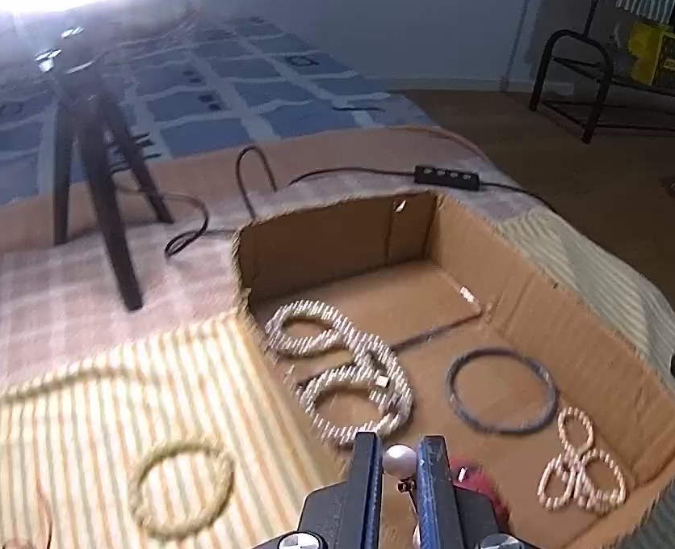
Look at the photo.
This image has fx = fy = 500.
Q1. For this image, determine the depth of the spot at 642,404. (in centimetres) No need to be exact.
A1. 24 cm or so.

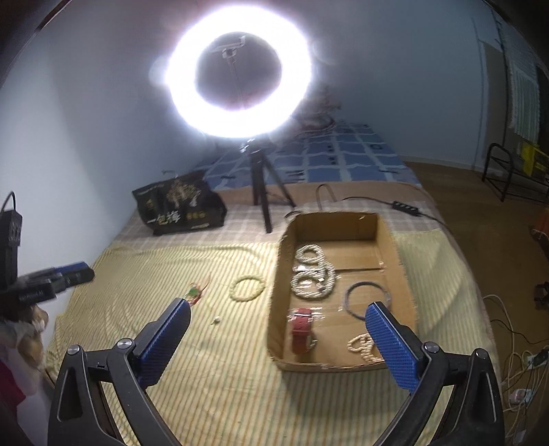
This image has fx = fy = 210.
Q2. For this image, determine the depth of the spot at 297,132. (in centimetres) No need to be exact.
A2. 107 cm or so.

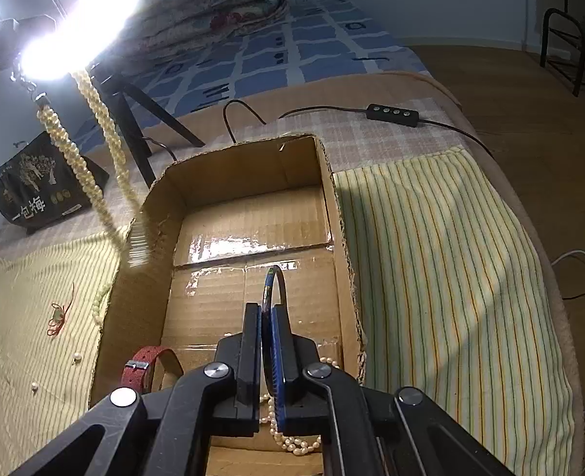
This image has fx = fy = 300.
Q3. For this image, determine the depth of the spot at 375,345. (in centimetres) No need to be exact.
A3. 20 cm or so.

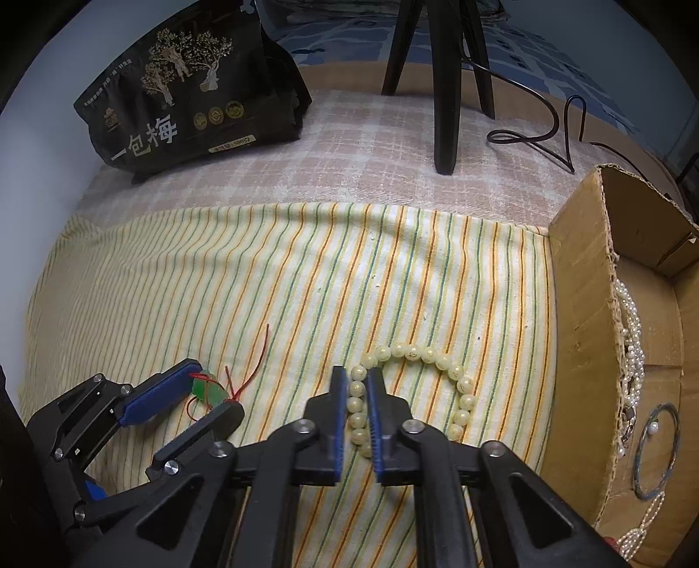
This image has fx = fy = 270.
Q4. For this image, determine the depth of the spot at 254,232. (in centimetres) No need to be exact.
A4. 16 cm or so.

